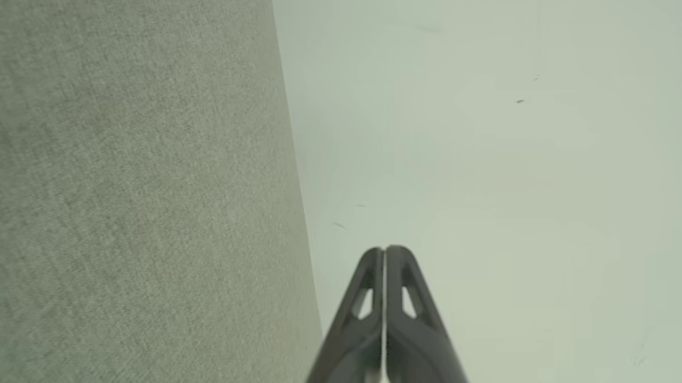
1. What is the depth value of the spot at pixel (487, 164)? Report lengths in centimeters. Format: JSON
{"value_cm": 50.4}
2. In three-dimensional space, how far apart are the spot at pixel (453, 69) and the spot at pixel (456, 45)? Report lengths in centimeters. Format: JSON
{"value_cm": 2.3}
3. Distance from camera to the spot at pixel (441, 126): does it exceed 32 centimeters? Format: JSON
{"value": true}
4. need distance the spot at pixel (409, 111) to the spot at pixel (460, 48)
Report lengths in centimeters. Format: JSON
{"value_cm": 8.2}
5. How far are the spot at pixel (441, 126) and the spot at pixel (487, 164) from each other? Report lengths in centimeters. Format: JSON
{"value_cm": 7.0}
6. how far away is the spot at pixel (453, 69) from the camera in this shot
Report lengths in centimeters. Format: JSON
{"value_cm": 47.6}
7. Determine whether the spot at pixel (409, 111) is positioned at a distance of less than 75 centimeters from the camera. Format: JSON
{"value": true}
